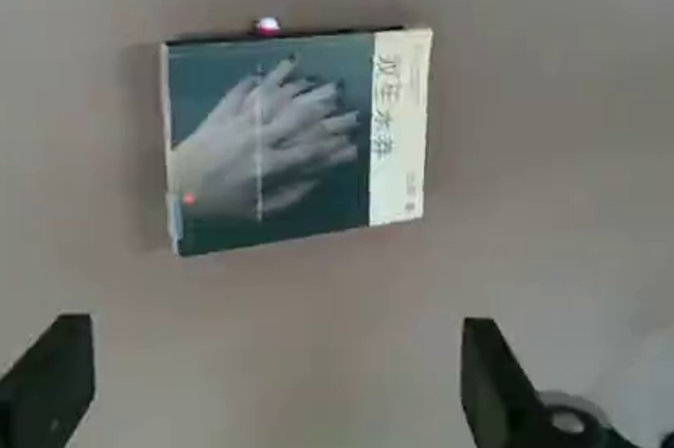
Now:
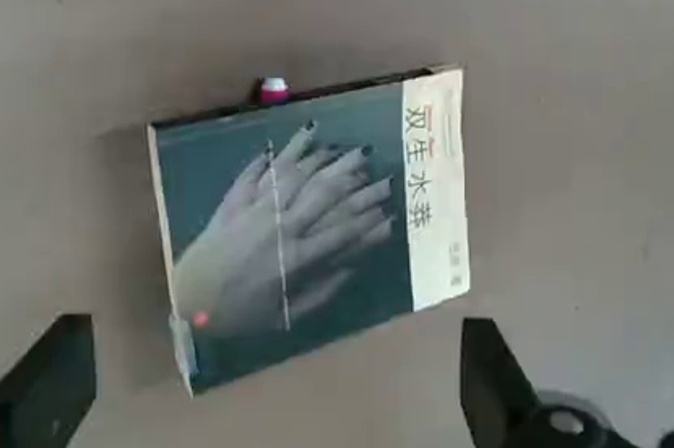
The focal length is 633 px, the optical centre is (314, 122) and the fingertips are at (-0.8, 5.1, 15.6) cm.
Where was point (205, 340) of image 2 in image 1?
[189, 217]
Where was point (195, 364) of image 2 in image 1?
[182, 233]
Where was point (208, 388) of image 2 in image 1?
[191, 255]
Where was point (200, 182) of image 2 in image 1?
[197, 92]
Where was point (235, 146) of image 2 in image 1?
[229, 67]
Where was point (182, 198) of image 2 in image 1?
[182, 103]
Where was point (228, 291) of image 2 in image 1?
[210, 181]
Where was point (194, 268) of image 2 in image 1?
[185, 159]
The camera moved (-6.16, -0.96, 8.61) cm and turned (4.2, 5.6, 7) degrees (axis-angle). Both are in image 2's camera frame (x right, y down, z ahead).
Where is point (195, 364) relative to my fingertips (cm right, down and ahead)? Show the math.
In image 1: (182, 233)
Lens distortion: small
With the camera's turn undone = (182, 233) rotated by (-4.2, -5.6, -7) degrees = (131, 305)
Shift in x = 131 − 195 = -64 px
Pixels from centre = 131 − 314 = -183 px
Depth = (focal length × move right − pixels from centre × move ahead) ÷ shift = (633 × (-6.16) − (-183) × 8.61) ÷ (-64) = (-3899.28 − (-1575.63)) ÷ (-64) = -2323.65 ÷ (-64) = 36.3 cm
Right of the camera = (x − centre x) × depth ÷ focal length = (195 − 314) × 36.3 ÷ 633 = -6.8 cm
Down from the camera = (y − centre y) × depth ÷ focal length = (364 − 122) × 36.3 ÷ 633 = 13.9 cm
Offset = (right, down, depth) − fingertips = (-6.8, 13.9, 36.3) − (-0.8, 5.1, 15.6) = (-6.0, 8.8, 20.7) cm
Between the fingers? no
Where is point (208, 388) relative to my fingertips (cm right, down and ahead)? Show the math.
In image 1: (191, 255)
Lens distortion: small
With the camera's turn undone = (191, 255) rotated by (-4.2, -5.6, -7) degrees = (143, 327)
Shift in x = 143 − 208 = -65 px
Pixels from centre = 143 − 314 = -171 px
Depth = (focal length × move right − pixels from centre × move ahead) ÷ shift = (633 × (-6.16) − (-171) × 8.61) ÷ (-65) = (-3899.28 − (-1472.31)) ÷ (-65) = -2426.97 ÷ (-65) = 37.3 cm
Right of the camera ≈ -6.3 cm
Down from the camera ≈ 15.9 cm
Offset = (right, down, depth) − fingertips = (-6.3, 15.9, 37.3) − (-0.8, 5.1, 15.6) = (-5.5, 10.8, 21.7) cm
Between the fingers? no
